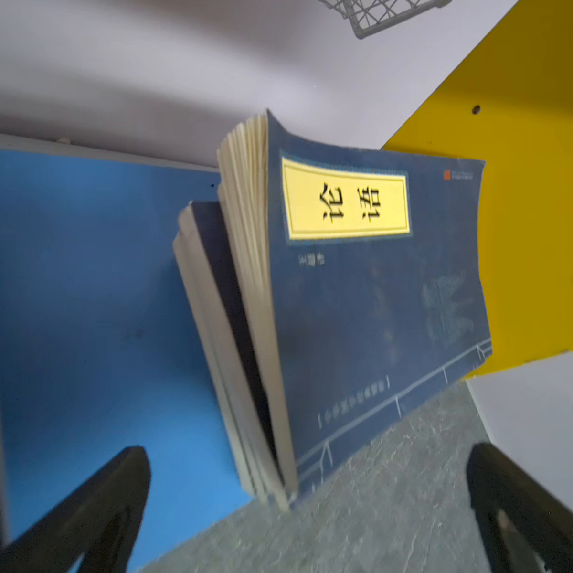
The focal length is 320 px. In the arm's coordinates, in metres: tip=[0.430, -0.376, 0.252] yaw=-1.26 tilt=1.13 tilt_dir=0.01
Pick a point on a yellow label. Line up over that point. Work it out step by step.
Yellow label: at (338, 204)
Where the gripper would land: (198, 486)
Offset right in the picture ≈ 0.016 m
Offset up in the picture ≈ 0.102 m
Picture right, in the arm's axes = (cos(yaw), sin(yaw)) = (cos(-1.26), sin(-1.26)) = (0.306, -0.952)
Picture up, in the arm's axes = (-sin(yaw), cos(yaw)) = (0.952, 0.306)
Move = offset right × picture right + offset up × picture up = 0.016 × (0.306, -0.952) + 0.102 × (0.952, 0.306) = (0.102, 0.016) m
Goal = tip + move = (0.430, -0.376) + (0.102, 0.016) = (0.532, -0.360) m
Length of the move = √(0.102² + 0.016²) = 0.103 m
Lined up to begin with (within 0.02 m)? 0.103 ≥ 0.02, so no
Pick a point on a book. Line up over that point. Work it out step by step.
Book: at (348, 233)
Where the gripper would land: (198, 486)
Offset right in the picture ≈ 0.026 m
Offset up in the picture ≈ 0.093 m
Picture right, in the arm's axes = (cos(yaw), sin(yaw)) = (cos(-1.26), sin(-1.26)) = (0.306, -0.952)
Picture up, in the arm's axes = (-sin(yaw), cos(yaw)) = (0.952, 0.306)
Move = offset right × picture right + offset up × picture up = 0.026 × (0.306, -0.952) + 0.093 × (0.952, 0.306) = (0.096, 0.004) m
Goal = tip + move = (0.430, -0.376) + (0.096, 0.004) = (0.526, -0.372) m
Length of the move = √(0.096² + 0.004²) = 0.096 m
Lined up to begin with (within 0.02 m)? 0.096 ≥ 0.02, so no
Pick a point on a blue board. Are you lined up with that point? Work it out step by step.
Blue board: at (102, 375)
Where the gripper would land: (198, 486)
Offset right in the picture ≈ -0.054 m
Offset up in the picture ≈ 0.041 m
Picture right, in the arm's axes = (cos(yaw), sin(yaw)) = (cos(-1.26), sin(-1.26)) = (0.306, -0.952)
Picture up, in the arm's axes = (-sin(yaw), cos(yaw)) = (0.952, 0.306)
Move = offset right × picture right + offset up × picture up = -0.054 × (0.306, -0.952) + 0.041 × (0.952, 0.306) = (0.023, 0.064) m
Goal = tip + move = (0.430, -0.376) + (0.023, 0.064) = (0.453, -0.312) m
Length of the move = √(0.023² + 0.064²) = 0.068 m
Lined up (within 0.02 m)? 0.068 ≥ 0.02, so no
